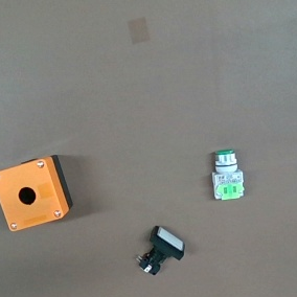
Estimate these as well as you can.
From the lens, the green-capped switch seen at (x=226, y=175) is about 525 millimeters away.
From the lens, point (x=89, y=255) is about 562 millimeters away.
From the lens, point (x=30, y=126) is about 548 millimeters away.
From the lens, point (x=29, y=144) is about 550 millimeters away.
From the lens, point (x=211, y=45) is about 537 millimeters away.
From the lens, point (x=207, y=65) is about 539 millimeters away.
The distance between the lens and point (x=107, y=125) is 547 millimeters.
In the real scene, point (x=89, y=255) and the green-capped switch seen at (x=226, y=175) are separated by 222 millimeters, point to point.
